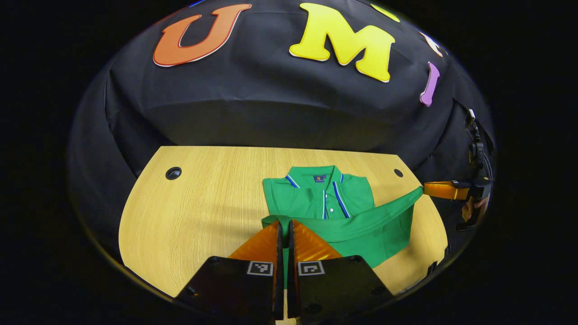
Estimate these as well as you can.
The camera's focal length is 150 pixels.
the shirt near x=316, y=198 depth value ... 338 mm
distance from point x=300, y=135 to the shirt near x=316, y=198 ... 239 mm
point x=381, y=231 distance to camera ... 249 mm
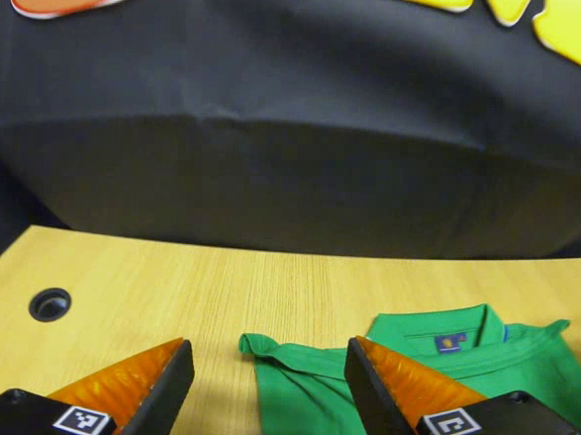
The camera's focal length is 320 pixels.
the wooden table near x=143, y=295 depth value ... 292 mm
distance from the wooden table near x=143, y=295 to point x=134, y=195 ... 130 mm
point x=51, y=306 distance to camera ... 248 mm
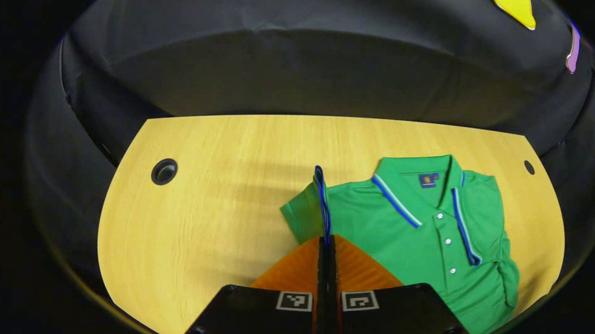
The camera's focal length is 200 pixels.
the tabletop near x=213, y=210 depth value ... 236 mm
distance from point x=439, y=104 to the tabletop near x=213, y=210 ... 428 mm
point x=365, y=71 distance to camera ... 258 mm
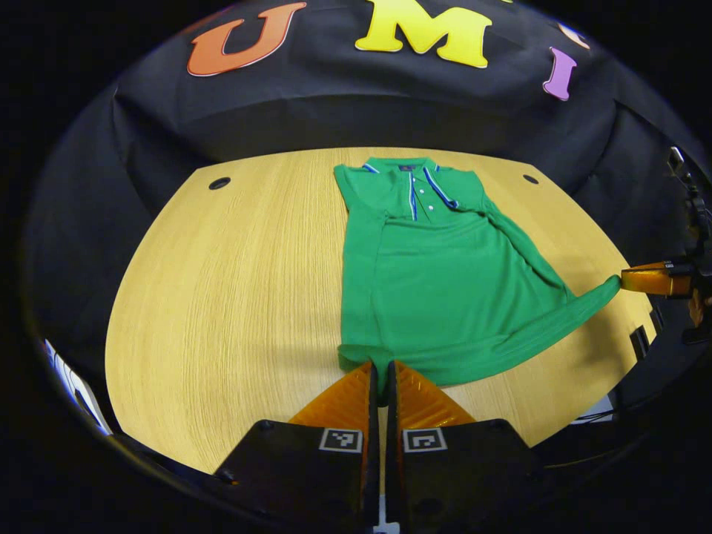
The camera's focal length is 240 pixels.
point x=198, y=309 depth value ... 248 mm
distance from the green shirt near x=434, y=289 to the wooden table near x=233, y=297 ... 244 mm
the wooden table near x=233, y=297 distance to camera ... 262 mm
